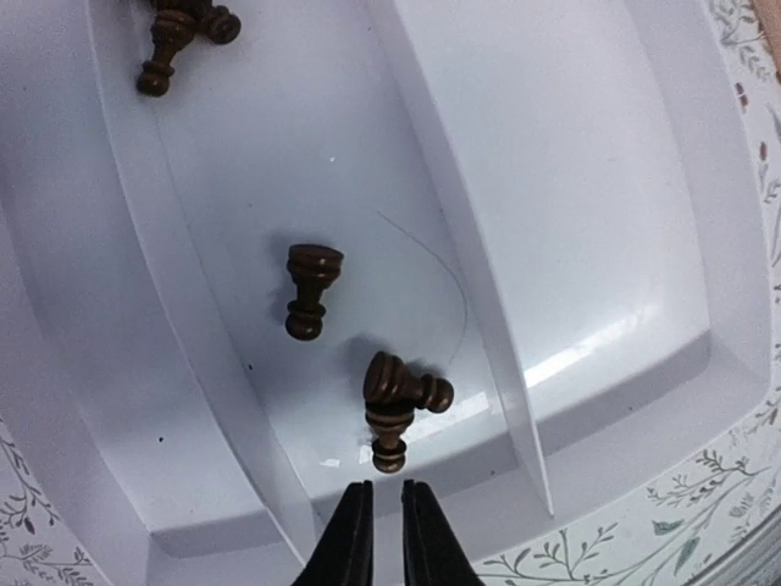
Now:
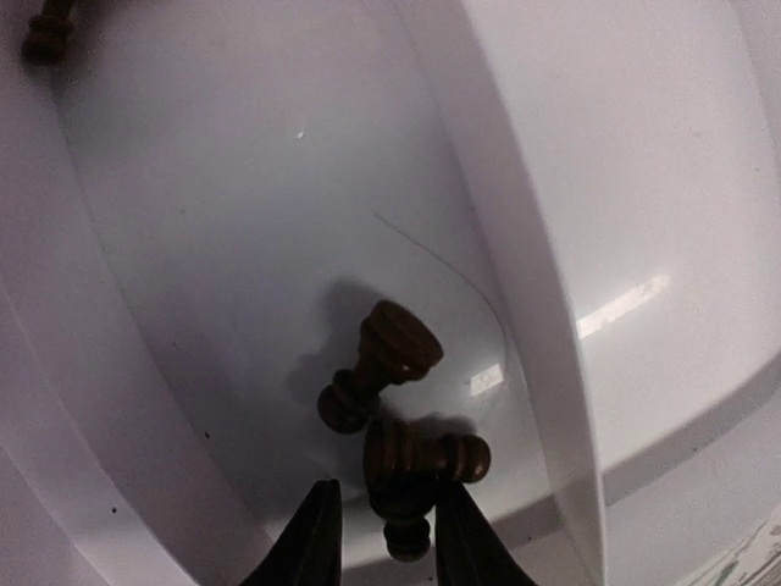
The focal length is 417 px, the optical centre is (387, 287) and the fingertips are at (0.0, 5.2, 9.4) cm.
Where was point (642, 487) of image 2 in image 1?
[583, 439]
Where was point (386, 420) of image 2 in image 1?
[387, 353]
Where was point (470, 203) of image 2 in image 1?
[440, 206]
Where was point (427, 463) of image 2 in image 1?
[409, 390]
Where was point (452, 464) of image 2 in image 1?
[426, 394]
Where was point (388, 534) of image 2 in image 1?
[375, 446]
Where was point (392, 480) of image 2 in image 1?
[383, 396]
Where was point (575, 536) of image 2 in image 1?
[528, 469]
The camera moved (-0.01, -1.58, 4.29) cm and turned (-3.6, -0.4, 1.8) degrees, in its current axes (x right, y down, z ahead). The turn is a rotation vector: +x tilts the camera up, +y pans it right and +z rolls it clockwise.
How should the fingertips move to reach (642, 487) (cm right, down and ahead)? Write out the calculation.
In image 1: (583, 439)
Lens distortion: too large to triangulate
Estimated depth ~ 10.4 cm
Right of the camera ~ 8.1 cm
Down from the camera ~ 6.3 cm
Offset = (right, down, depth) - fingertips = (8.1, 6.3, 10.4) - (0.0, 5.2, 9.4) = (8.1, 1.1, 1.0) cm
Between the fingers? no
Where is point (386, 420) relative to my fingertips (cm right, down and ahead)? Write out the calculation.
In image 1: (387, 353)
Lens distortion: small
With the camera's turn undone = (387, 353) rotated by (3.6, 0.4, -1.8) degrees = (392, 326)
Shift in y = 326 - 420 = -94 px
Pixels from centre = 326 - 287 = 39 px
Depth = (focal length * move down - pixels from centre * move ahead) / shift = (417 * (-1.58) - 39 * 4.29) / (-94) = (-658.86 - 167.31) / (-94) = -826.17 / (-94) = 8.8 cm
Right of the camera = (x - centre x) * depth / focal length = (386 - 387) * 8.8 / 417 = 0.0 cm
Down from the camera = (y - centre y) * depth / focal length = (420 - 287) * 8.8 / 417 = 2.8 cm
Offset = (right, down, depth) - fingertips = (0.0, 2.8, 8.8) - (0.0, 5.2, 9.4) = (0.0, -2.4, -0.6) cm
Between the fingers? no
